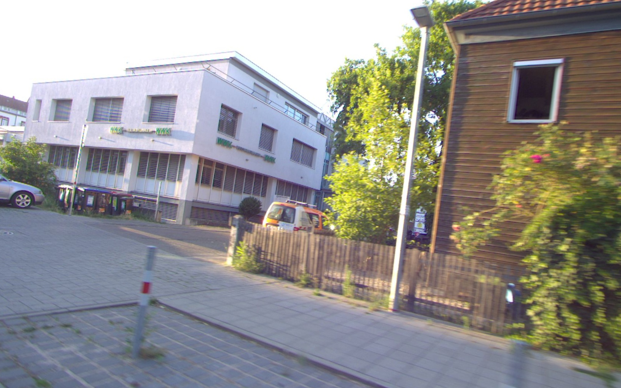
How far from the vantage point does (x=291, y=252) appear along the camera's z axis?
24.7 ft

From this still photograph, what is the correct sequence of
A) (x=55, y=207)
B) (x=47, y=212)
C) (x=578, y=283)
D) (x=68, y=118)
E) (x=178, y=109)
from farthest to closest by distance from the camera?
(x=68, y=118) → (x=178, y=109) → (x=55, y=207) → (x=47, y=212) → (x=578, y=283)

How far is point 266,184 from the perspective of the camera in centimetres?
2965

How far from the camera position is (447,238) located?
8325mm

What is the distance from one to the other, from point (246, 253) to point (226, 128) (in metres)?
17.9

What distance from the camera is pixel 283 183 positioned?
31393 mm

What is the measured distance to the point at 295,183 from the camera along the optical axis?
31.9 m

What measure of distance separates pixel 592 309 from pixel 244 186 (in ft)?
79.6

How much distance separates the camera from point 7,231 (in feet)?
30.8

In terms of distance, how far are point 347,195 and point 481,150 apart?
4.29 meters

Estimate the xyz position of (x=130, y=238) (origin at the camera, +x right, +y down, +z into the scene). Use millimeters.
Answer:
(-5140, 1255, 11067)

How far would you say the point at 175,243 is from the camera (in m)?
11.6

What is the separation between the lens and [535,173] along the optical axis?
17.3 feet

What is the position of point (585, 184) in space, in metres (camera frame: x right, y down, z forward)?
(3.97, -0.14, 5.22)

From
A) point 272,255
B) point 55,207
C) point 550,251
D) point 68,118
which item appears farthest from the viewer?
point 68,118

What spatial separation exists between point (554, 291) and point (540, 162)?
5.66 ft

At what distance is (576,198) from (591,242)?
66 centimetres

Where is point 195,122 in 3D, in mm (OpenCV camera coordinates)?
(-6627, -3989, 22378)

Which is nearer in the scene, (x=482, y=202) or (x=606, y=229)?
(x=606, y=229)

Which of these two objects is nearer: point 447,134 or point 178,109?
point 447,134

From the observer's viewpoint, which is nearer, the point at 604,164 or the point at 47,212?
the point at 604,164

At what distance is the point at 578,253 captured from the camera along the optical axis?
4.78m

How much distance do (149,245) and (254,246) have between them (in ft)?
13.1
